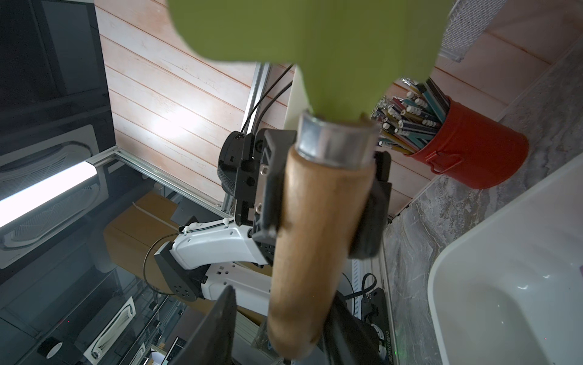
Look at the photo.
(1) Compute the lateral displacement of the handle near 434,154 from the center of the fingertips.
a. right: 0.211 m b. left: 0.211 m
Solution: a
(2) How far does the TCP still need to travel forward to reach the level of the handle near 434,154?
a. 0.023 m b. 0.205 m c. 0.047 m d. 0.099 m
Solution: b
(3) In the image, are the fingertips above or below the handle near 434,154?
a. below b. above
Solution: a
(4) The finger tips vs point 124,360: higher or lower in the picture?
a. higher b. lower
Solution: a
